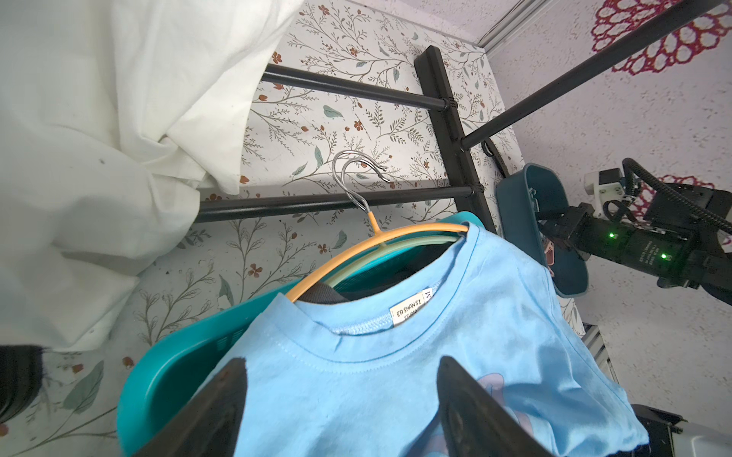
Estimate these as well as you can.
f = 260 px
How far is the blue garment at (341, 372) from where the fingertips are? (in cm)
8.0
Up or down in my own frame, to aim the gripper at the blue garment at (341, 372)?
down
